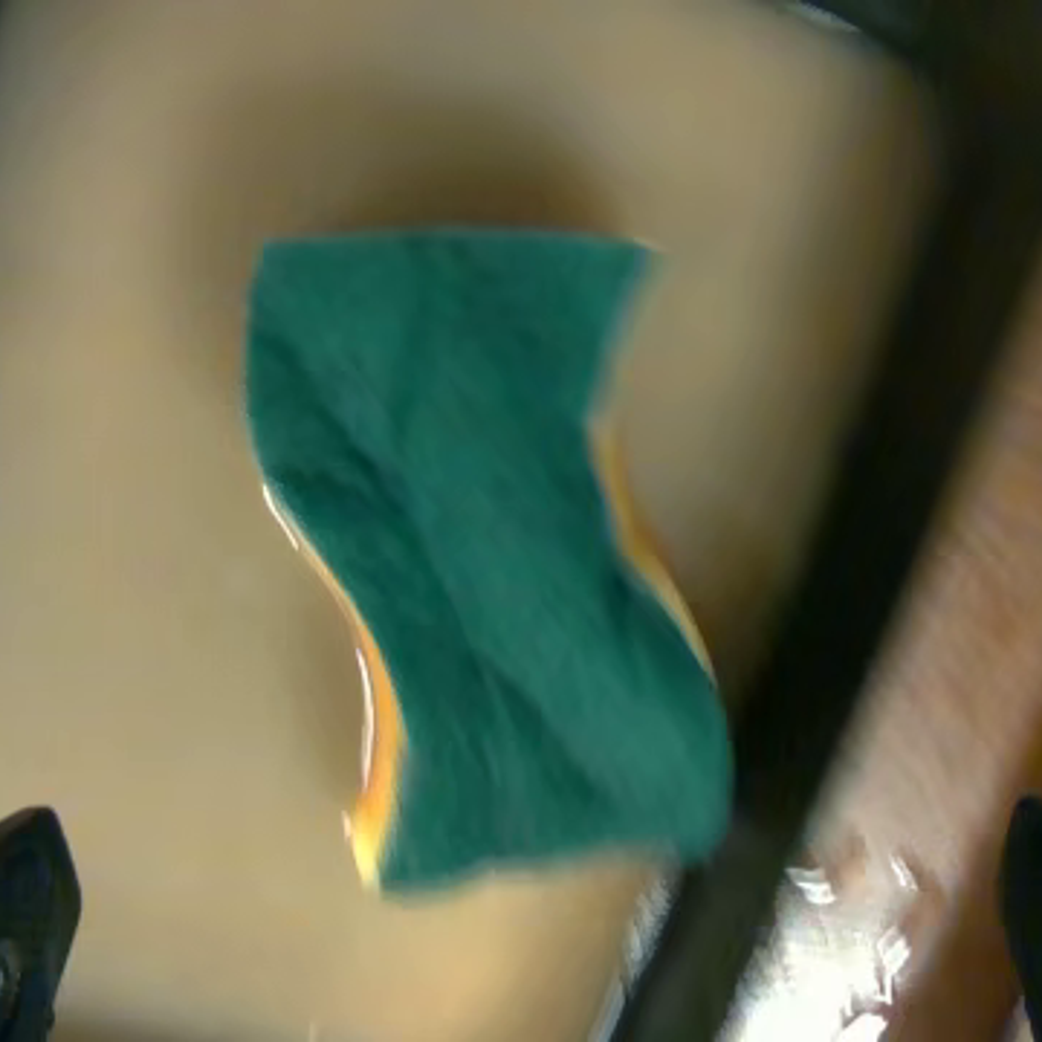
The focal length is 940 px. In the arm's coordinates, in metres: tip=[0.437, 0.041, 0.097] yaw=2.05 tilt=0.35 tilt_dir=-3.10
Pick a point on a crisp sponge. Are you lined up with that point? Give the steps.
Crisp sponge: pixel (429, 348)
Where the gripper would land: (475, 656)
Offset right in the picture ≈ -0.007 m
Offset up in the picture ≈ 0.053 m
Picture right, in the arm's axes = (cos(yaw), sin(yaw)) = (cos(2.05), sin(2.05)) = (-0.461, 0.887)
Picture up, in the arm's axes = (-sin(yaw), cos(yaw)) = (-0.887, -0.461)
Move = offset right × picture right + offset up × picture up = -0.007 × (-0.461, 0.887) + 0.053 × (-0.887, -0.461) = (-0.044, -0.031) m
Goal = tip + move = (0.437, 0.041) + (-0.044, -0.031) = (0.393, 0.010) m
Length of the move = √((-0.044)² + (-0.031)²) = 0.054 m
Lined up (within 0.02 m)? 0.054 ≥ 0.02, so no
